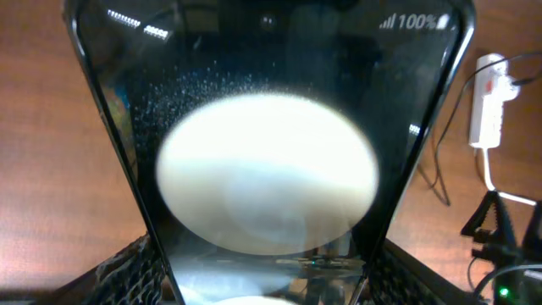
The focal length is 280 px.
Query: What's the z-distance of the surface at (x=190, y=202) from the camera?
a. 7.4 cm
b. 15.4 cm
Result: a
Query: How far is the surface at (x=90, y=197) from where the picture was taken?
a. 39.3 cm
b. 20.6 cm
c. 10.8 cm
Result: a
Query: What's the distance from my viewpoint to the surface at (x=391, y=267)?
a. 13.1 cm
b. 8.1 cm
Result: b
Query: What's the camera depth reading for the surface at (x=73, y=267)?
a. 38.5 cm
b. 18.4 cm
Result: a
